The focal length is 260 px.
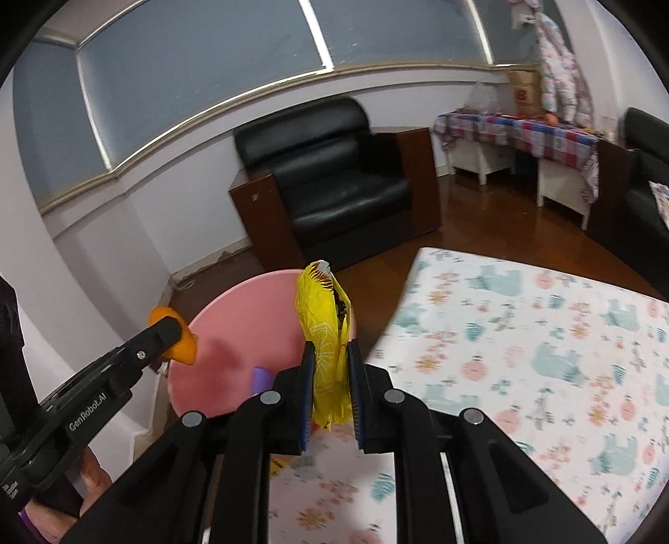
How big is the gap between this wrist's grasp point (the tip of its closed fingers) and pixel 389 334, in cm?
12.8

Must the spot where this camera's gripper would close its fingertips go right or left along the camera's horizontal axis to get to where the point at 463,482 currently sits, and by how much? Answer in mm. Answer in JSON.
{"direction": "right", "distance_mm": 36}

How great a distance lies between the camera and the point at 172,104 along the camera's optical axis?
41.63 inches

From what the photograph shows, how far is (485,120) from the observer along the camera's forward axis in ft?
3.869

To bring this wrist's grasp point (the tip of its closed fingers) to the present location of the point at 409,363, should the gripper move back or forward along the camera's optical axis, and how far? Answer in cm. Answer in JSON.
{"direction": "forward", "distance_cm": 9.2}

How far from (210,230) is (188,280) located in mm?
399

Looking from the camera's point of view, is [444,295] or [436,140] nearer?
[444,295]

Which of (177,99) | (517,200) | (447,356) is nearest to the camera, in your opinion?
(447,356)

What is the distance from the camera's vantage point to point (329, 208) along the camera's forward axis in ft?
3.298

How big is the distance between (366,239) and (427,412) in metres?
1.101

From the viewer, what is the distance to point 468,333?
22.3 cm

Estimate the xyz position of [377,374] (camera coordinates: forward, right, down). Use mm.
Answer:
(93, 17, 35)

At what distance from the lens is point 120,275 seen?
1.068m

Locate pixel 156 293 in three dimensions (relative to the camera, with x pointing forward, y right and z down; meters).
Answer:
(1.389, -1.149, 0.063)

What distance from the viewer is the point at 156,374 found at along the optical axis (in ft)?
2.788

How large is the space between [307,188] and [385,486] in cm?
128.4

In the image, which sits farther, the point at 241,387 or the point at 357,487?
the point at 241,387

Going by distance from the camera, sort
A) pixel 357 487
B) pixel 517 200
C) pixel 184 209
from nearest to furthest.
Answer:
pixel 357 487, pixel 517 200, pixel 184 209

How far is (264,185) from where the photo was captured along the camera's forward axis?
87.7 centimetres

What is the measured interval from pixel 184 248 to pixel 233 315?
5.241 feet

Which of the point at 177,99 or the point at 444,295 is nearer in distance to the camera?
the point at 444,295

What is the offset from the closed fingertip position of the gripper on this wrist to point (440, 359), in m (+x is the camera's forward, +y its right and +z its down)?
(0.085, 0.097, 0.032)

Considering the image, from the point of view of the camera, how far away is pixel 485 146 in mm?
1400

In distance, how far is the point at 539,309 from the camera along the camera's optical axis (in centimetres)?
20.7

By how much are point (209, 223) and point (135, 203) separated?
1.936 feet

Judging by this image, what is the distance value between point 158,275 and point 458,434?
188.3cm

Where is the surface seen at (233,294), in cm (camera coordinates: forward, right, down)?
(33.6, -13.7, 1.4)
